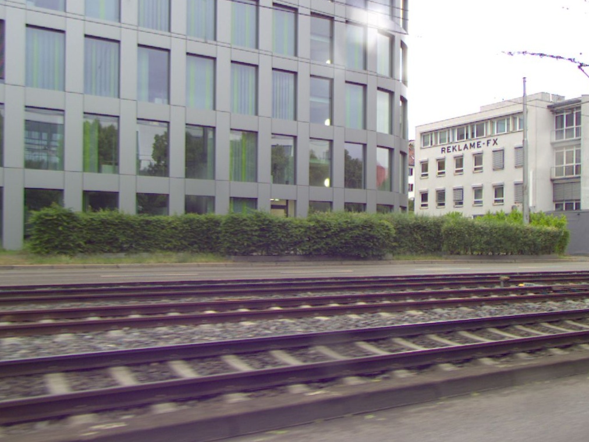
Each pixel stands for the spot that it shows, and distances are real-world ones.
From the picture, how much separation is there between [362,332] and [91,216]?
16.2m

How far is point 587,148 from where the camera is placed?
4829cm

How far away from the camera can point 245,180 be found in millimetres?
31015

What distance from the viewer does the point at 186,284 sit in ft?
45.1

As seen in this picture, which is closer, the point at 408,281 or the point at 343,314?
the point at 343,314

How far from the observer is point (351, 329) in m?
7.63

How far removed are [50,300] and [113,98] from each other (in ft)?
63.2

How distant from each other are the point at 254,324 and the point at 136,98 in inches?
872

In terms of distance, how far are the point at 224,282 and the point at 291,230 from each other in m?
9.72

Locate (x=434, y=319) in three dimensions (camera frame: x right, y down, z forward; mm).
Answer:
(2042, 1380, 8392)

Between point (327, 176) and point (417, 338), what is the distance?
87.1 ft

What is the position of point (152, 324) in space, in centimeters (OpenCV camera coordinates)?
(-201, 140, 806)

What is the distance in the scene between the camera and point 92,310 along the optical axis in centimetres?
922

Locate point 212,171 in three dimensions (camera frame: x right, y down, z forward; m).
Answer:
(-4.32, -2.51, 30.21)

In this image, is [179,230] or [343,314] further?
[179,230]

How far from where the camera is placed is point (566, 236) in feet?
147

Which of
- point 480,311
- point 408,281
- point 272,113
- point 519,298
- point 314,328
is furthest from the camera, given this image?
point 272,113

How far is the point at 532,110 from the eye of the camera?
49.8 metres

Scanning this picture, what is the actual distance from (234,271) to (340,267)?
438cm

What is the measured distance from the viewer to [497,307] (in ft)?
35.5

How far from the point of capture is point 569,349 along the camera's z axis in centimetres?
654

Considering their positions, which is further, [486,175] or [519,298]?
[486,175]

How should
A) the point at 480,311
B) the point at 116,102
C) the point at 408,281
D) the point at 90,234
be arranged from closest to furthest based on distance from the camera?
1. the point at 480,311
2. the point at 408,281
3. the point at 90,234
4. the point at 116,102
